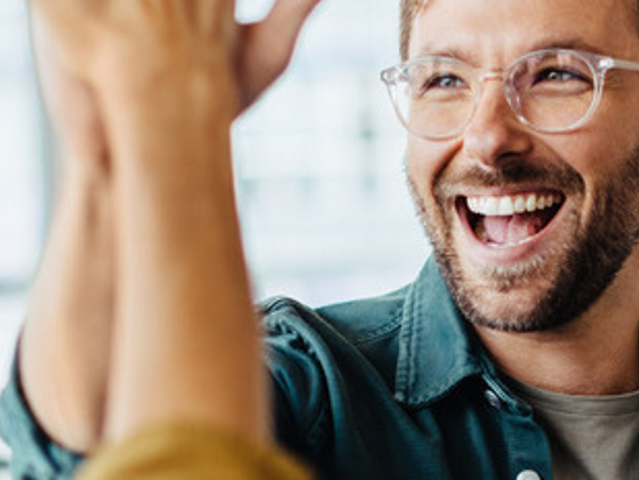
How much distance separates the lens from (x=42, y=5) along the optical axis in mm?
777

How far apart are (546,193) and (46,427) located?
3.09ft

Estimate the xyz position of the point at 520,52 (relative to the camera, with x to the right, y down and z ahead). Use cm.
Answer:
(20, -19, 175)

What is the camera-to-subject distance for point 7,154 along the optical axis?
19.7 feet

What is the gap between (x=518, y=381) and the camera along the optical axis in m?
1.73

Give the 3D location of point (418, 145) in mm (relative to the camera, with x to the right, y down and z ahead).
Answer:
(103, -98, 1800)

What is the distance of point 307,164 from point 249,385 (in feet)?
18.6

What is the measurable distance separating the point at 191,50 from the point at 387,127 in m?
5.71

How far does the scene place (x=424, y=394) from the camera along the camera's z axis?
1643 millimetres

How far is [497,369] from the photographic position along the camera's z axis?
68.3 inches

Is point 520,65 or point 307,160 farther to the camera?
point 307,160

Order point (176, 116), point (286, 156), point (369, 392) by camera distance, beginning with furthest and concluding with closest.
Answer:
1. point (286, 156)
2. point (369, 392)
3. point (176, 116)

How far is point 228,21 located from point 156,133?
69 mm

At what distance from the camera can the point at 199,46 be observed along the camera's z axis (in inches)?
30.8

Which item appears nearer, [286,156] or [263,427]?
[263,427]

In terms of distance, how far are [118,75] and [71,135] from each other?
0.07 meters

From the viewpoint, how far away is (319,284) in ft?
21.2

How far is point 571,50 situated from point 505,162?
13 centimetres

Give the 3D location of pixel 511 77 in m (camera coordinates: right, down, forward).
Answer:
(0.19, -0.16, 1.75)

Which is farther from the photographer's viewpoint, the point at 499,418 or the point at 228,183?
the point at 499,418

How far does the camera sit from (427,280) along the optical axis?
1780mm

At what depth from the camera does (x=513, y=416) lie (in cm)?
166

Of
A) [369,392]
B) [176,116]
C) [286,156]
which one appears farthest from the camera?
[286,156]
